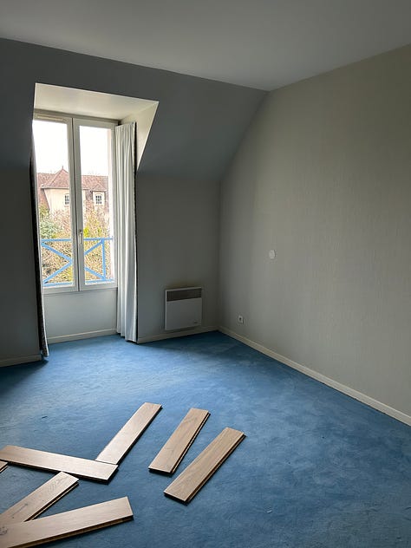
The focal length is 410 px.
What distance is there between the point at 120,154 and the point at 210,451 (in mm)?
3188

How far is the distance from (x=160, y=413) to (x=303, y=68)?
2.97 metres

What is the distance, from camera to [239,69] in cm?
335

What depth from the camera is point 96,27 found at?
99.7 inches

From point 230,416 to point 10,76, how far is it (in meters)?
3.04

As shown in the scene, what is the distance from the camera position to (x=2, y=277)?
381cm

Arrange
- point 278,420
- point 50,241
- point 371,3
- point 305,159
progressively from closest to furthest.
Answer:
point 371,3 < point 278,420 < point 305,159 < point 50,241

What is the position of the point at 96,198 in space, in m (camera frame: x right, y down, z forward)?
(-1.24, -0.85, 4.62)

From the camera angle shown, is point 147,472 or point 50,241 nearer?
point 147,472

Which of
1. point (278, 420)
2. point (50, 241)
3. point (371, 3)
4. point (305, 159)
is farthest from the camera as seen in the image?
point (50, 241)

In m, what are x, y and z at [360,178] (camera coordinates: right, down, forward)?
(1.21, -0.75, 3.18)

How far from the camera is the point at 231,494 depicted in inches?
88.4

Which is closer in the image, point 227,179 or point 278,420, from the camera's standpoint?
point 278,420

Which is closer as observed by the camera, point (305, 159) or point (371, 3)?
point (371, 3)

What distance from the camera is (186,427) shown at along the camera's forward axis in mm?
2867

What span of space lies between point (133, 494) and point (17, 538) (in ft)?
1.91

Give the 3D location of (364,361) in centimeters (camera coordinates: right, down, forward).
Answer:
(128, 70, 326)

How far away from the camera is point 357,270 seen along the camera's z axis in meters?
3.25

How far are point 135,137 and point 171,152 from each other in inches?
15.5

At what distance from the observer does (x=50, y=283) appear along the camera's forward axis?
14.7 feet

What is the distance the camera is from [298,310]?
152 inches

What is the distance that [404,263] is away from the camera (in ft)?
9.49

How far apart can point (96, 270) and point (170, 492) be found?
3.04m
